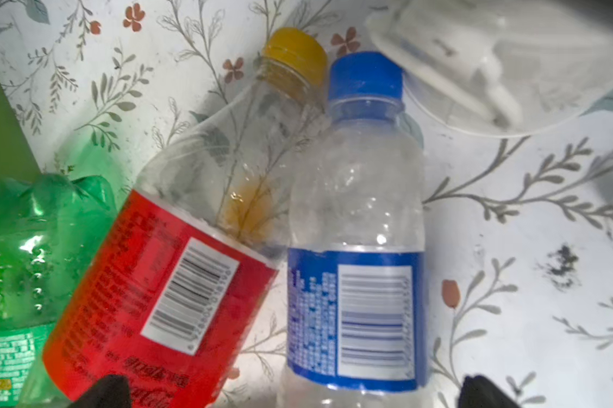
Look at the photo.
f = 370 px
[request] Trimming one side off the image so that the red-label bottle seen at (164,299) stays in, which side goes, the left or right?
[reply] Right
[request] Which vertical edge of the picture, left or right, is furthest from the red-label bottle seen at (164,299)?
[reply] Right
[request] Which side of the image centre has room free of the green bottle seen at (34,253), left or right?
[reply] Right
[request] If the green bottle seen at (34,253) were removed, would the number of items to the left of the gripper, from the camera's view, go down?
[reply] Yes
